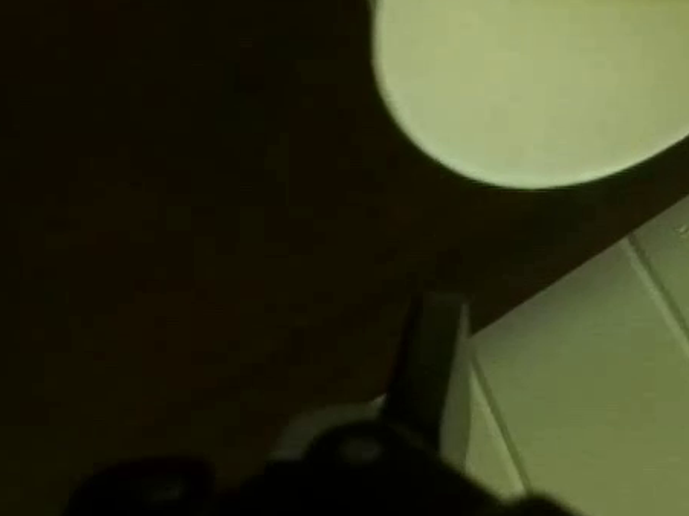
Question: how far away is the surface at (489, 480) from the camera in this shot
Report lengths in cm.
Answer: 43.0 cm

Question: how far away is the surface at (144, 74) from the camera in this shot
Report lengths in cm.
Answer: 32.0 cm

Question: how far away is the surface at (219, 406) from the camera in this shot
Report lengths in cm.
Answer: 43.7 cm

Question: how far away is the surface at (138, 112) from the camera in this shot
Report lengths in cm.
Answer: 32.9 cm

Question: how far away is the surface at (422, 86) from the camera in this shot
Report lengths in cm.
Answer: 21.1 cm

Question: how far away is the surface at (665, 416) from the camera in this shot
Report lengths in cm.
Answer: 40.1 cm

